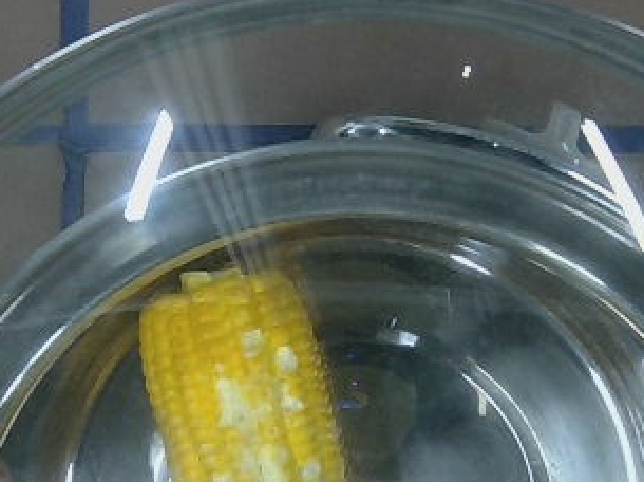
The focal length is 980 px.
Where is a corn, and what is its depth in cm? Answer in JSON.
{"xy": [233, 366], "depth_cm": 26.8}
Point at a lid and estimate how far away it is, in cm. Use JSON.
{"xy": [600, 307], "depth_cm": 24.0}
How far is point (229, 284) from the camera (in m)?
0.252
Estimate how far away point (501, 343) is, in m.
0.271
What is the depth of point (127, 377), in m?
0.261
